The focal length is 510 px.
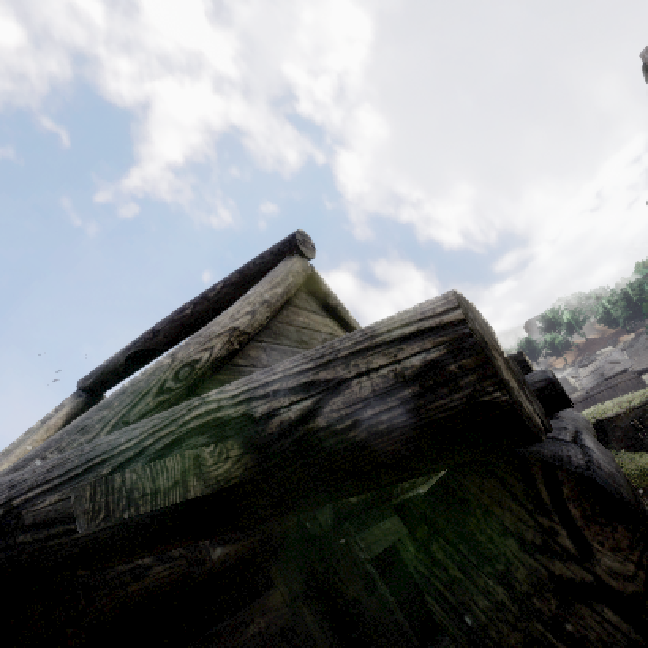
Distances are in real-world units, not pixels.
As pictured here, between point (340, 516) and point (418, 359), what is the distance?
3792mm

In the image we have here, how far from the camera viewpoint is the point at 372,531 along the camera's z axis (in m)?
4.65

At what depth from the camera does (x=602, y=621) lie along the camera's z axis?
1083 millimetres

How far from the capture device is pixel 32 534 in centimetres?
165

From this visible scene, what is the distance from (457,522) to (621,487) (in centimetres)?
44

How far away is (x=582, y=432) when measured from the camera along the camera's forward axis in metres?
1.96

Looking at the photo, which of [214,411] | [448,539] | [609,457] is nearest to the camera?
[448,539]

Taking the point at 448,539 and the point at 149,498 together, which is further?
the point at 448,539

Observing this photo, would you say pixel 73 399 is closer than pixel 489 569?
No

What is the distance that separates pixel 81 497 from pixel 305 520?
9.75ft

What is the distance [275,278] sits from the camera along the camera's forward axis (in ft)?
19.4

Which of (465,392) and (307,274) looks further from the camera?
(307,274)

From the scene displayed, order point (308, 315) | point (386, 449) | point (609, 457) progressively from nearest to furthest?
1. point (386, 449)
2. point (609, 457)
3. point (308, 315)

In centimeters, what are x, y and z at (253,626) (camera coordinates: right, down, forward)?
(-41, 178, 292)

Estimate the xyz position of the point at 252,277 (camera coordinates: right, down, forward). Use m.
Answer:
(-1.00, -0.64, 7.11)

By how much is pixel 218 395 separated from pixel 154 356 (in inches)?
286

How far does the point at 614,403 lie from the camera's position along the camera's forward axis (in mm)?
31630

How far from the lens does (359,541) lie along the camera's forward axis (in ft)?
13.3

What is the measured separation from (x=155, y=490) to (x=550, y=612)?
0.96m

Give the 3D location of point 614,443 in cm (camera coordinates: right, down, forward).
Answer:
(1800, 746, 3058)

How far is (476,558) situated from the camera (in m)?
1.24

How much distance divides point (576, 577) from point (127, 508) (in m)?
1.06

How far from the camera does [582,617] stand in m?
1.10
